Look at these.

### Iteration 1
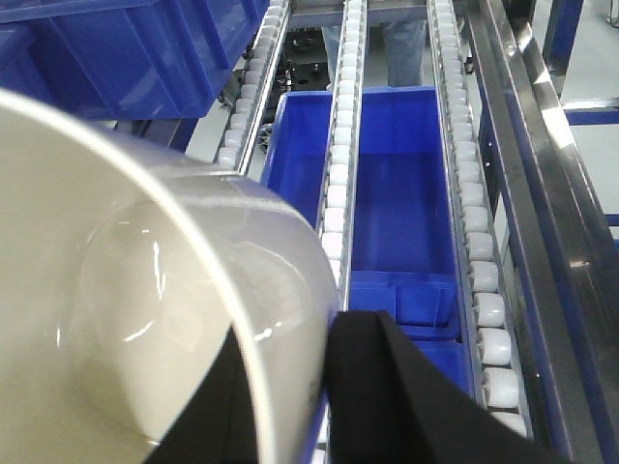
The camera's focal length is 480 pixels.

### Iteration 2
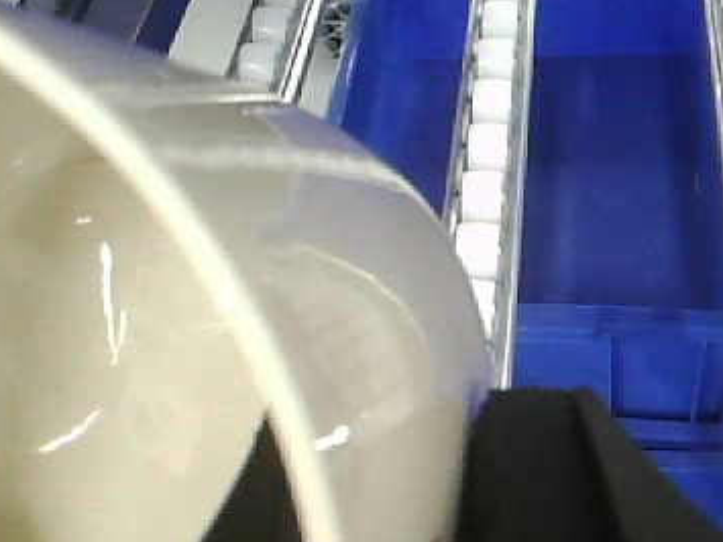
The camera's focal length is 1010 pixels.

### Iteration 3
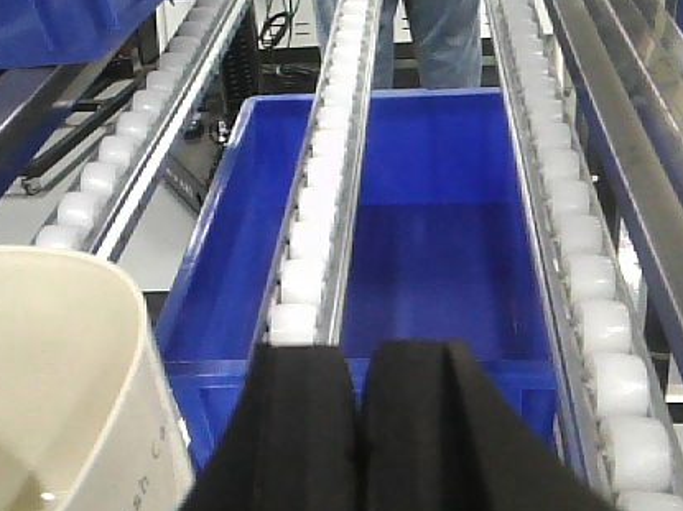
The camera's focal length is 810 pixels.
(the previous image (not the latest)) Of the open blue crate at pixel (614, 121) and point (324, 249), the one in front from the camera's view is point (324, 249).
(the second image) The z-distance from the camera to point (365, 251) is 3.9 in.
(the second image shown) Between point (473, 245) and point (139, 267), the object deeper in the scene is point (473, 245).
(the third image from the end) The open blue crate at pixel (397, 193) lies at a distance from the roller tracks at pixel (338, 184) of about 17.7 in.
